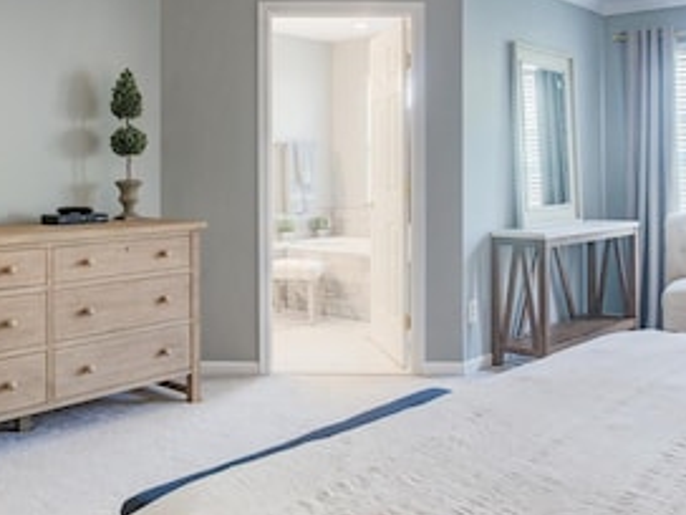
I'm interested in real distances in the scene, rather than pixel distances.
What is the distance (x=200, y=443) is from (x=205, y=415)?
0.37 meters

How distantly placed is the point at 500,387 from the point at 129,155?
8.65 feet

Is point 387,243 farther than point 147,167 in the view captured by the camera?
Yes

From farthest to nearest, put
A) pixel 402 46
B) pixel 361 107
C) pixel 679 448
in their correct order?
pixel 361 107 → pixel 402 46 → pixel 679 448

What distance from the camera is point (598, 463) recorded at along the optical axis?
1.51 m

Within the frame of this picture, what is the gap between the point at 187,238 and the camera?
391 cm

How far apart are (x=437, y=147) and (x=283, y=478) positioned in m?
3.28

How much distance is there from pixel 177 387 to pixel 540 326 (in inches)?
79.5

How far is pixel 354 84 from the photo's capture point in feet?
23.2

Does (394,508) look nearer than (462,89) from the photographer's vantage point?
Yes

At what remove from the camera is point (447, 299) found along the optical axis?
15.0 ft

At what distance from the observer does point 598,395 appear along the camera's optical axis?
1.93 metres

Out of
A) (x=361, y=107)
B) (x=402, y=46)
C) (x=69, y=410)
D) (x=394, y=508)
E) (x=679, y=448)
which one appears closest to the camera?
(x=394, y=508)

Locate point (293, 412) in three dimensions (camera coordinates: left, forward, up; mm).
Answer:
(234, 3894, -717)

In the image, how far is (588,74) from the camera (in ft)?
19.0

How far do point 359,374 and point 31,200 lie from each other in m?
1.99

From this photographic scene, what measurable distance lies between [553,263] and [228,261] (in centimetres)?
223

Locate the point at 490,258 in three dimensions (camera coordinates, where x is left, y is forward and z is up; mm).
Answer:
(-867, 4769, 6)

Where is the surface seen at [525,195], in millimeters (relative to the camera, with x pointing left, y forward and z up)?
(-1131, 4975, 395)

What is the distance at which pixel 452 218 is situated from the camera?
453 cm

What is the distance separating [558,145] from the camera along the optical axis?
17.6 ft

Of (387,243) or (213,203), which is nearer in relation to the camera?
(213,203)

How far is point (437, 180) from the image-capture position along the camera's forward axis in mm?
4508
